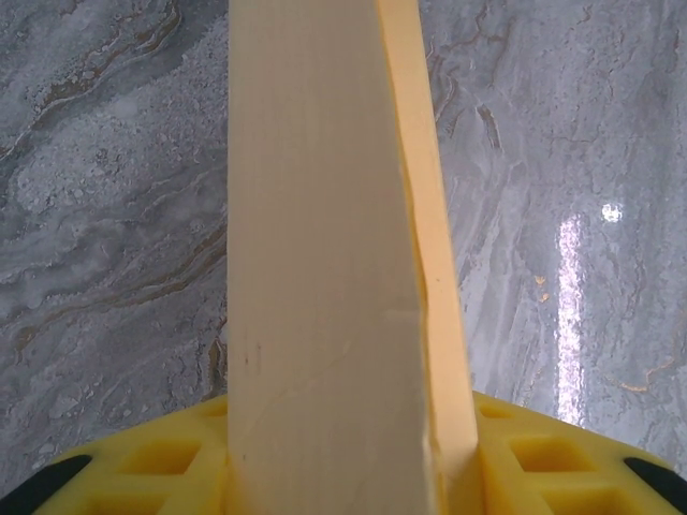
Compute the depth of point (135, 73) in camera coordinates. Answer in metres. That's 0.210 metres.
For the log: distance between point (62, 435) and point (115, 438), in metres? 0.125 metres
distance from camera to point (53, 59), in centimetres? It's roughly 21.2 centimetres from the lens.
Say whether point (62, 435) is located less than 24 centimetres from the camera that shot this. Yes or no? yes
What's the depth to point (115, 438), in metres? 0.069 metres or so.
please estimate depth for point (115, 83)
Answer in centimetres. 20.8 centimetres, roughly.
